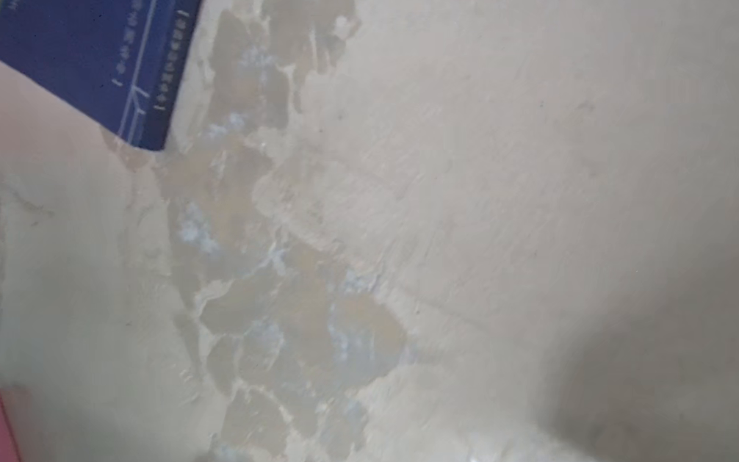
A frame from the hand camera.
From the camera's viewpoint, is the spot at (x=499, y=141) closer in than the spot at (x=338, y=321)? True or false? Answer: true
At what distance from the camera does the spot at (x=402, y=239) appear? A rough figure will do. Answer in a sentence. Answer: Seen from the camera, the spot at (x=402, y=239) lies at a depth of 13 cm.
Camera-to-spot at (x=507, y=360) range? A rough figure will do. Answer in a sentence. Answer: The estimated depth of the spot at (x=507, y=360) from the camera is 11 cm.
